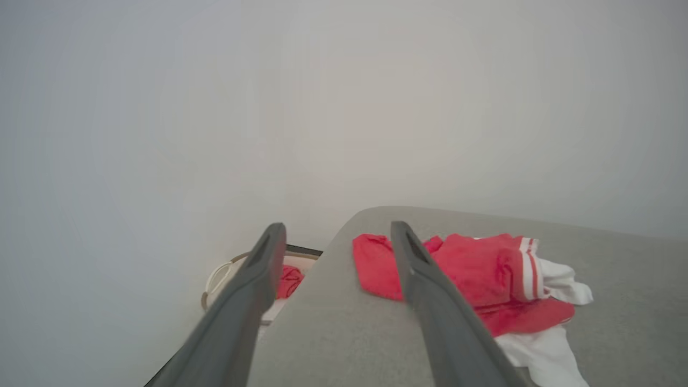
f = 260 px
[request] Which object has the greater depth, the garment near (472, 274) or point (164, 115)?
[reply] I think point (164, 115).
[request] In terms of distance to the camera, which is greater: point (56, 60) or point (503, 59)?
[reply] point (503, 59)
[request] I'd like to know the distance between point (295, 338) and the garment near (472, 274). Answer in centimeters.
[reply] Somewhere around 20.6cm.
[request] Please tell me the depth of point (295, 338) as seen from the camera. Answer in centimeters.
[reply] I'd say 30.2cm.
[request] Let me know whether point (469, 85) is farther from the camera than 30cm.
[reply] Yes.
